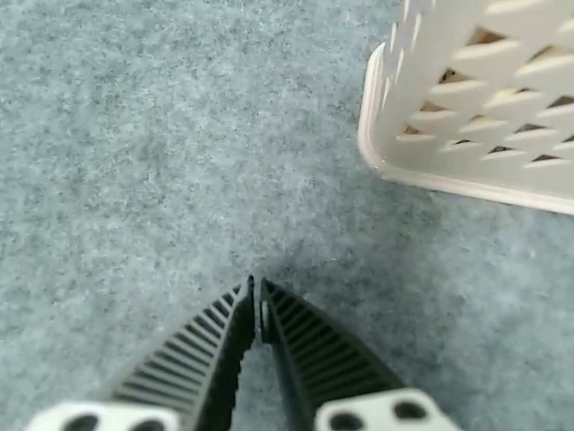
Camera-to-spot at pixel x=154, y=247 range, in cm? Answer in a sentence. It's roughly 16.6 cm from the lens.
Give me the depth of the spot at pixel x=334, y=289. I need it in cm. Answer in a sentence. The camera is 16.4 cm from the spot at pixel x=334, y=289.
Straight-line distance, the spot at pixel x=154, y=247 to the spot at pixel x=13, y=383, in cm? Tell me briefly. Somewhere around 7.4 cm.
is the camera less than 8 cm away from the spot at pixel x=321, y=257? no
